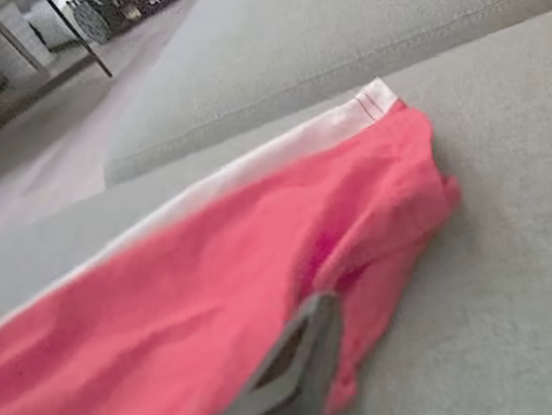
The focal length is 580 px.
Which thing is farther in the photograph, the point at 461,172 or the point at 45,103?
the point at 45,103

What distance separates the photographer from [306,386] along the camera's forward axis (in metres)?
0.087

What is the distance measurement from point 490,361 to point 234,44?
580 mm

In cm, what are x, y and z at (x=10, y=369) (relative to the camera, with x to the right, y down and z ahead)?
(-10.8, 6.9, 27.5)

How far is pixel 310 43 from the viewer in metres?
0.613

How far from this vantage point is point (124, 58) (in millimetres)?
2896

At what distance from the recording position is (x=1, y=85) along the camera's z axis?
138.85 inches

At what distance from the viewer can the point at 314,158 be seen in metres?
0.294

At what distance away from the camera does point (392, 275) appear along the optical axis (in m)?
0.207

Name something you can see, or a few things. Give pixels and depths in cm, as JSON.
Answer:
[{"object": "garment", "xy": [85, 356], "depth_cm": 26.2}]

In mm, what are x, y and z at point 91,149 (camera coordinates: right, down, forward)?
(-550, -174, 2064)

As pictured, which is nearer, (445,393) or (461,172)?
(445,393)

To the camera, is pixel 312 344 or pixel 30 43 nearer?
pixel 312 344

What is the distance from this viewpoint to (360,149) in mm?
276

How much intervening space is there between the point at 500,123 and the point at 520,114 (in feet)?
0.033

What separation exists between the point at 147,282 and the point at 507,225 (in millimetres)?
162

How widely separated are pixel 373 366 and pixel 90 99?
253.0 cm

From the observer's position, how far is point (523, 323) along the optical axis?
173 mm
